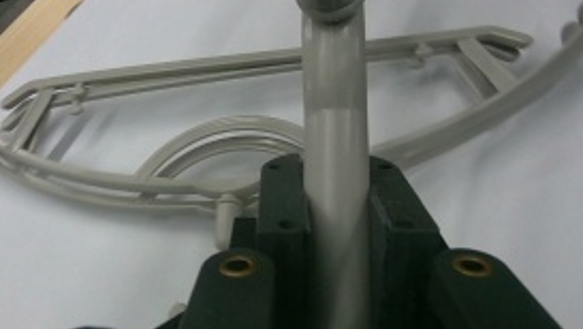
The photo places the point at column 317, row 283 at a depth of 3.4 inches.
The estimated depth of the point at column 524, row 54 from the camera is 11.6 inches.
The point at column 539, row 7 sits 12.2 inches from the camera.
